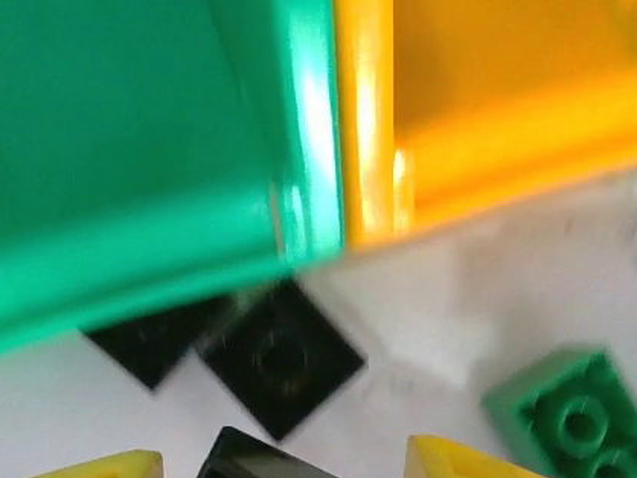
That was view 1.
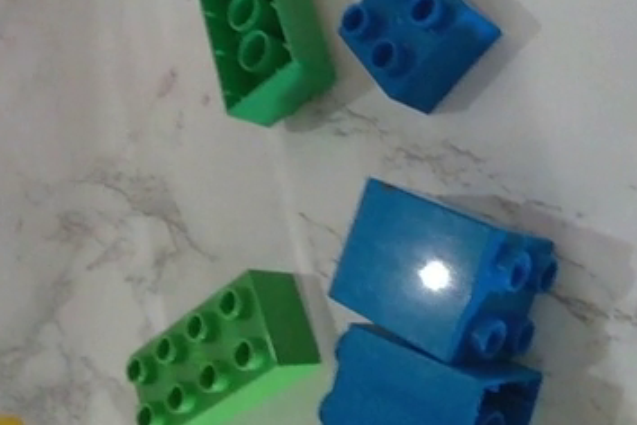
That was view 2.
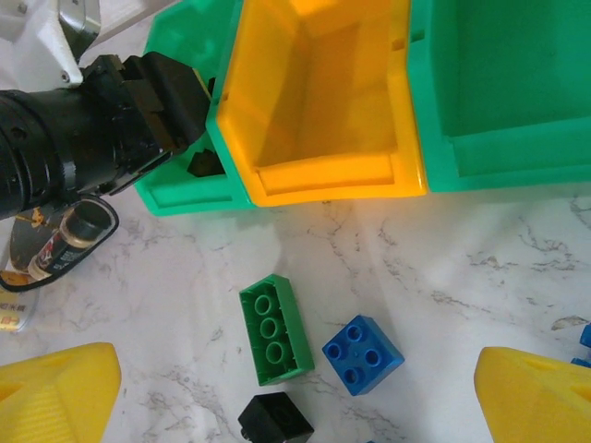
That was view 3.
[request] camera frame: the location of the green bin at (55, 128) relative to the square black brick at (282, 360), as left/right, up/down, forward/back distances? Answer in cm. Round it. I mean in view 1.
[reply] 6 cm to the left, 6 cm up, 2 cm forward
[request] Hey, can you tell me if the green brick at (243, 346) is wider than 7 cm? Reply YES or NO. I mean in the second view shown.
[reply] NO
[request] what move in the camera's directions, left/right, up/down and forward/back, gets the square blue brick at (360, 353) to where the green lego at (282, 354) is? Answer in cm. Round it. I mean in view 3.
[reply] 4 cm to the left, 1 cm down, 2 cm forward
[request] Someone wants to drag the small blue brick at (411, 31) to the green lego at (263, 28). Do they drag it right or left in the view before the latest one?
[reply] left
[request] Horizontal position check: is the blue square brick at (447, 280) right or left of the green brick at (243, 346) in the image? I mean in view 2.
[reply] right
